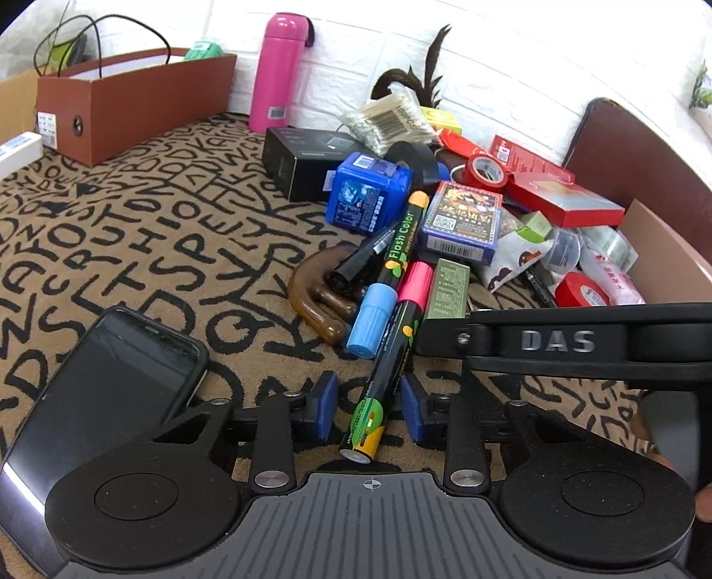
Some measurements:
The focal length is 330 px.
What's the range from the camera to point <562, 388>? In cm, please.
Depth: 21.0 centimetres.

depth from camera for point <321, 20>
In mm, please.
Roughly 372 millimetres from the viewpoint.

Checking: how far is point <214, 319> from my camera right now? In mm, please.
I'd estimate 170 millimetres.

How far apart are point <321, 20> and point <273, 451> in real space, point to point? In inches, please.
That's roughly 22.1 inches.

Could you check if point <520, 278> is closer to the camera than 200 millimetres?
no

